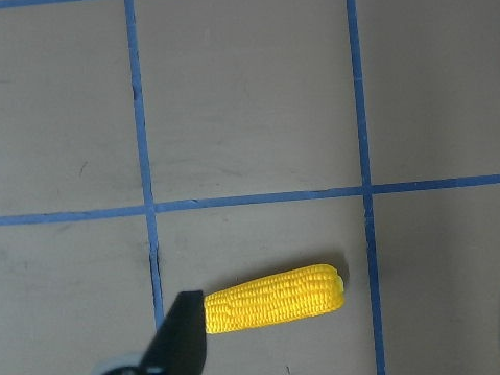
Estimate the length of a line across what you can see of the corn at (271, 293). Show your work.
Physical size ≈ 4.6 cm
Opposite edges: (267, 277), (278, 323)
Size in the image = √((278 − 267)² + (323 − 277)²) = 47 px
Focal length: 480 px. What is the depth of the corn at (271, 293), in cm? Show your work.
Depth = focal length × physical size ÷ size in the image = 480 × 4.6 ÷ 47 = 47.0 cm
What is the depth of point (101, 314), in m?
0.54
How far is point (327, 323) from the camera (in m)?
0.54
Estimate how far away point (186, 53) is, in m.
0.53
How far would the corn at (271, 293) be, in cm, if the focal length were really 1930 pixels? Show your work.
Depth = focal length × physical size ÷ size in the image = 1930 × 4.6 ÷ 47 = 188.9 cm
